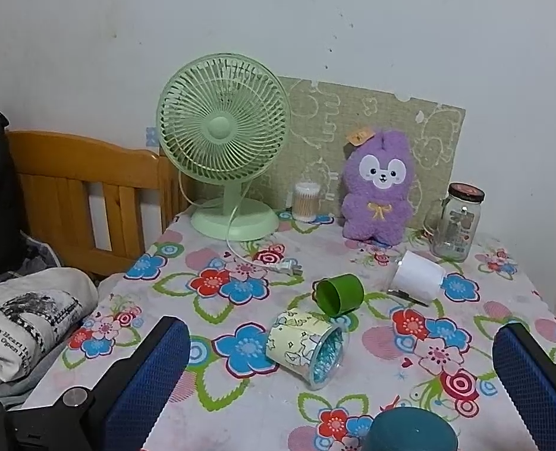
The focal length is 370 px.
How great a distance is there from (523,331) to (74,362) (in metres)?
0.44

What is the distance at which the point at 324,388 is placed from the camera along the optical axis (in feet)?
1.23

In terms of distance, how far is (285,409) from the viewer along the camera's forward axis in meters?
0.35

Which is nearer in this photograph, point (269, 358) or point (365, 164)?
point (269, 358)

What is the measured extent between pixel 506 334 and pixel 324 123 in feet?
2.24

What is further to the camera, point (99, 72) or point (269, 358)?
point (99, 72)

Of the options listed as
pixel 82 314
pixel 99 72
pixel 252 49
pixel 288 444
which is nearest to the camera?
pixel 288 444

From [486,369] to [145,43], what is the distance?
87.5 cm

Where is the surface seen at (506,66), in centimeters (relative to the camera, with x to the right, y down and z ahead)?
(47.0, -34.0, 60.8)

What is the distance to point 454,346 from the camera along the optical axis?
43.4cm

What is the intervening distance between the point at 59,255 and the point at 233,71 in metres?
0.78

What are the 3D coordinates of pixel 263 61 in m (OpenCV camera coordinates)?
(-0.039, -0.331, 0.693)

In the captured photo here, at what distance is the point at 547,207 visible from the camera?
2.338ft

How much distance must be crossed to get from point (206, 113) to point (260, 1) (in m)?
0.30

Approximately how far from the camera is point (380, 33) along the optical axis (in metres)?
0.63

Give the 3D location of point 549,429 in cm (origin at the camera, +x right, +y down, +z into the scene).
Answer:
(6.4, 5.2, 6.1)

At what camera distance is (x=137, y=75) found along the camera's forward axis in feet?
2.42

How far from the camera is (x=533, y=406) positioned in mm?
70

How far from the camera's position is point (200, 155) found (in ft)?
1.86

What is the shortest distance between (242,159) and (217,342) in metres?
0.29

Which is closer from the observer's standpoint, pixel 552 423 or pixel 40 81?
pixel 552 423

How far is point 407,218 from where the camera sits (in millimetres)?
690

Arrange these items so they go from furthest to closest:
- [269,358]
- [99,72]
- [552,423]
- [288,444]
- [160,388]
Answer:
[99,72]
[269,358]
[288,444]
[160,388]
[552,423]
